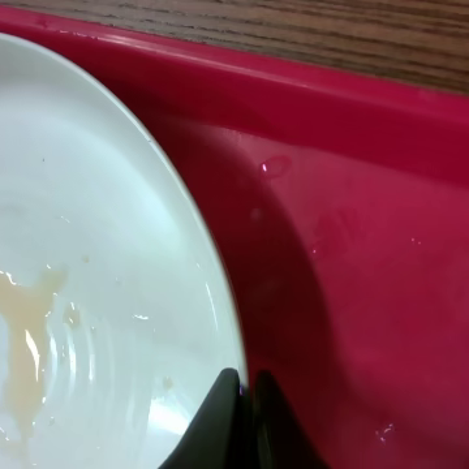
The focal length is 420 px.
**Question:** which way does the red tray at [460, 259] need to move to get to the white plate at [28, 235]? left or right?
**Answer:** left

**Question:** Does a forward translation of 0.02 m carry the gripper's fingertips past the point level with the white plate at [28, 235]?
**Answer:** No

